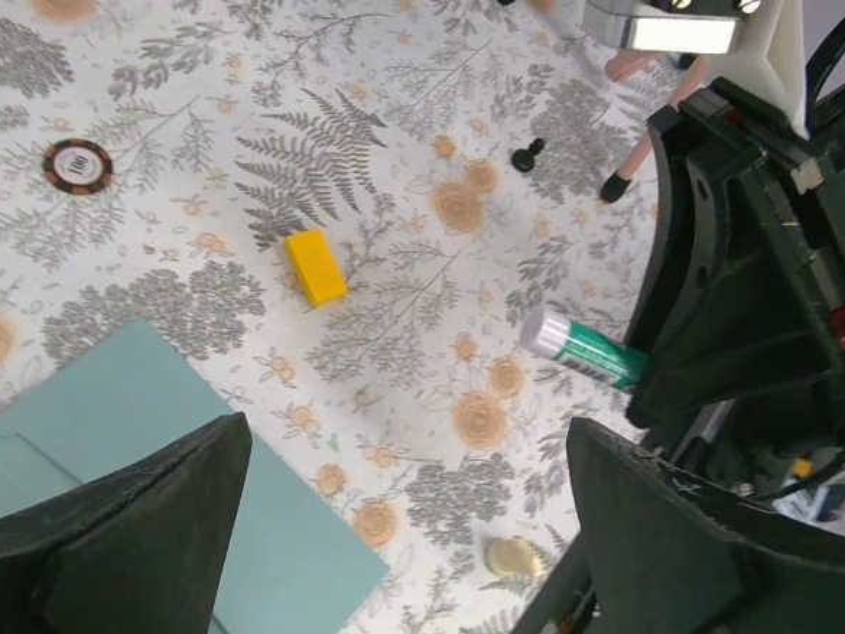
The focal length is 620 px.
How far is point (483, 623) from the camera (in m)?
0.400
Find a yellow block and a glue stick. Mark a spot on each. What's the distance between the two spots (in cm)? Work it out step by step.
Yellow block: pixel (319, 275), depth ≈ 41.9 cm
Glue stick: pixel (558, 338), depth ≈ 24.8 cm
Offset in the image plane ≈ 13.0 cm
Depth offset = 41.9 - 24.8 = 17.1 cm
Straight-line distance = √(offset in the image plane² + depth offset²) = √(13.0² + 17.1²) = 21.5 cm
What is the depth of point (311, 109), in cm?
47.3
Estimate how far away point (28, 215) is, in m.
0.373
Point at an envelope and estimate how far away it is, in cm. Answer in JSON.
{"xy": [129, 397], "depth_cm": 36.1}
